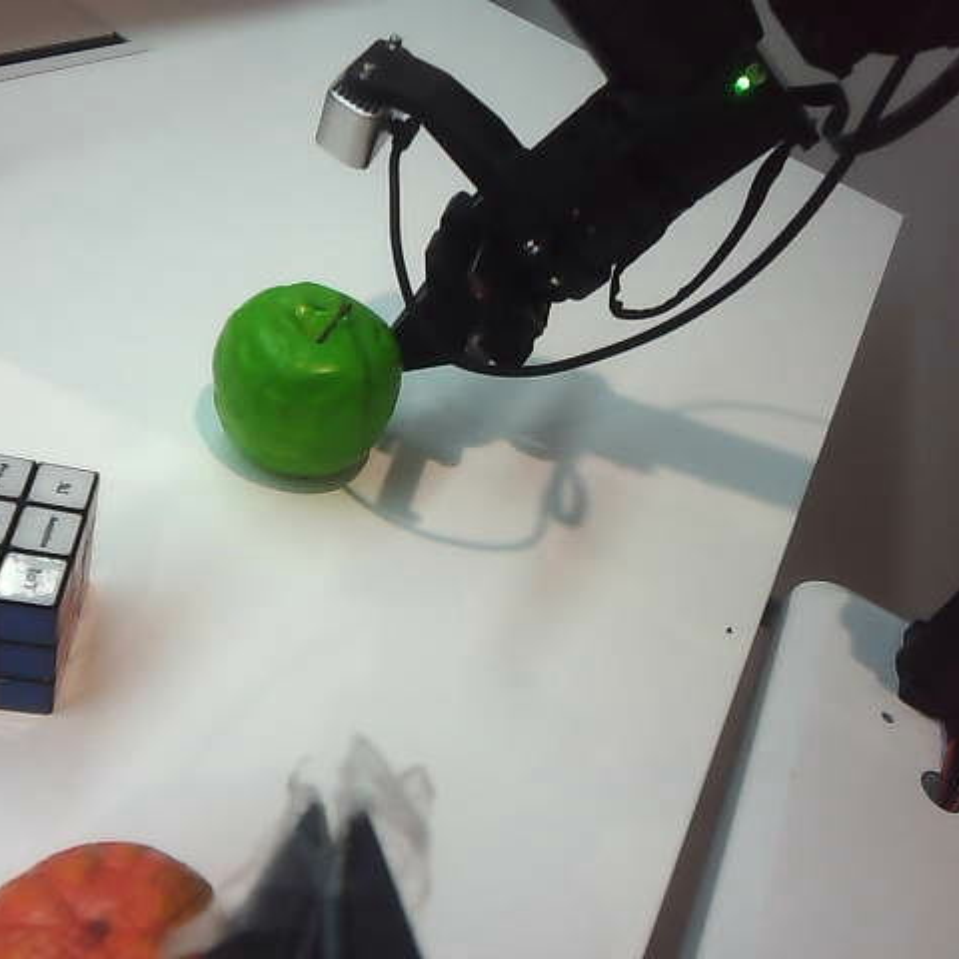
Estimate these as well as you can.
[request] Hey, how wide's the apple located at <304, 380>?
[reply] About 3.1 in across.
